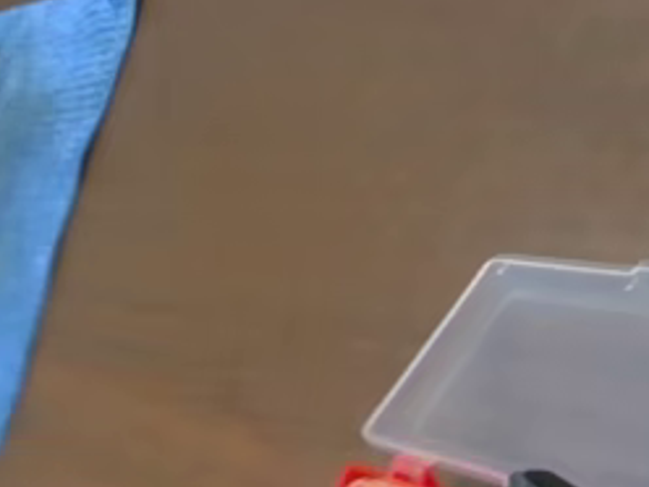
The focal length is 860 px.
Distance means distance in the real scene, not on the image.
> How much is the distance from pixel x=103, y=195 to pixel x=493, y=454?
270 mm.
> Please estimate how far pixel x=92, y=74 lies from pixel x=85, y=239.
113 mm.
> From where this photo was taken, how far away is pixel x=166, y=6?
492 mm.
